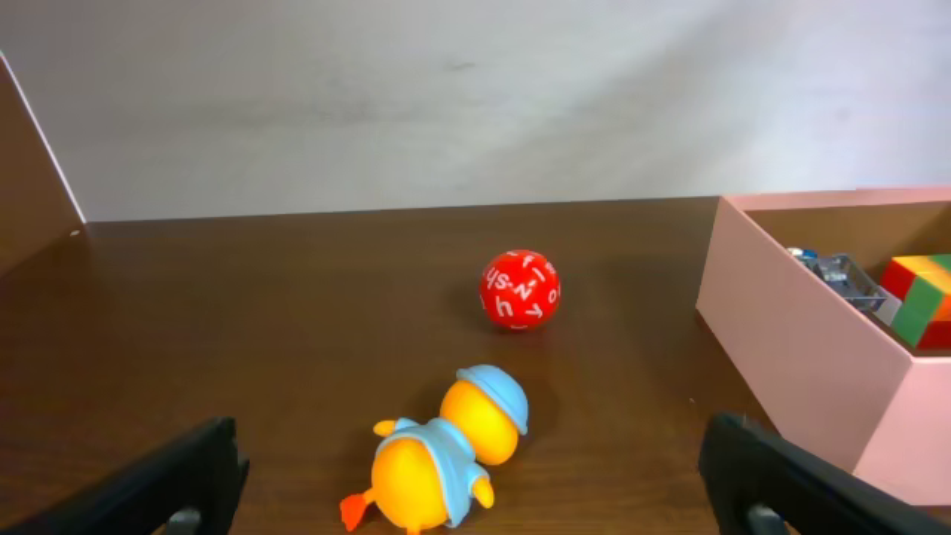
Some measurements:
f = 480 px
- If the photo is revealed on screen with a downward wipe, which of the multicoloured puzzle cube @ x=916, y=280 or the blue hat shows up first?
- The multicoloured puzzle cube.
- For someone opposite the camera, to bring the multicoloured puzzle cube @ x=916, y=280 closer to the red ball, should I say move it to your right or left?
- Right.
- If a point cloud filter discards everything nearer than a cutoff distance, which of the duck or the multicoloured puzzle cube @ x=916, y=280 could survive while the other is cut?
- The multicoloured puzzle cube.
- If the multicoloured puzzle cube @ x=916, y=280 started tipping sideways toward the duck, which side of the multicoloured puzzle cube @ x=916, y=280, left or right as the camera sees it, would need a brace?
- Left.
